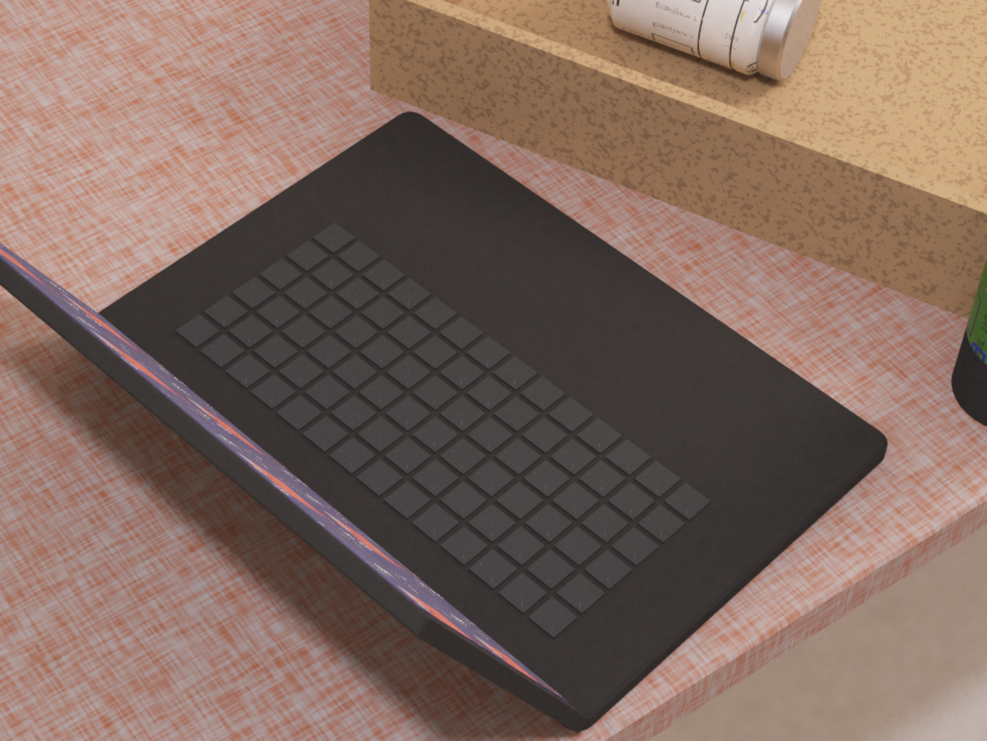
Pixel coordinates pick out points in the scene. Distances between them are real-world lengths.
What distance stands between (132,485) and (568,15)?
1.382 feet

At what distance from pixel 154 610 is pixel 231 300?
18.6 centimetres

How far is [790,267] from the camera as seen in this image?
1135 mm

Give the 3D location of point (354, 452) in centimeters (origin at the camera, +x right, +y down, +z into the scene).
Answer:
(-6.8, 4.0, 102.5)

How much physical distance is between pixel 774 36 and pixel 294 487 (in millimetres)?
445

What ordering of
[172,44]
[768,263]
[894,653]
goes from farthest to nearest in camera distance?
[894,653] → [172,44] → [768,263]

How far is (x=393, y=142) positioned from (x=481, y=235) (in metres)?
0.086

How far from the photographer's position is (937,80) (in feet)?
4.050

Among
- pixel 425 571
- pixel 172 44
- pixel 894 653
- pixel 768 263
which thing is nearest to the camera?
pixel 425 571

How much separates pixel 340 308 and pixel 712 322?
0.192m

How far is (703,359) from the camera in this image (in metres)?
1.073

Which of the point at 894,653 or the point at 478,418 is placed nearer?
the point at 478,418

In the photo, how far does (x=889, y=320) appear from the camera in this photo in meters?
1.111

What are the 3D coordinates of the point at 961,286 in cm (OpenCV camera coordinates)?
(24.4, -4.4, 110.1)

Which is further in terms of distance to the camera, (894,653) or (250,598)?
(894,653)

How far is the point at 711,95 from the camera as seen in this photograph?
1219mm

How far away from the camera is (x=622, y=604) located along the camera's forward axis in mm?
973

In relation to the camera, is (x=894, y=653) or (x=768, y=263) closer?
(x=768, y=263)

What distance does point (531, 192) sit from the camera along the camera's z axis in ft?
3.770

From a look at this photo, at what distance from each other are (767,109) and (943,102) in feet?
0.340

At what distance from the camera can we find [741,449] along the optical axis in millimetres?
1035

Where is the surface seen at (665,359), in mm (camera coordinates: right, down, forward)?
(88, -6, 1072)

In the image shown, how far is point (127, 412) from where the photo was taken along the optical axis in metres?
1.054
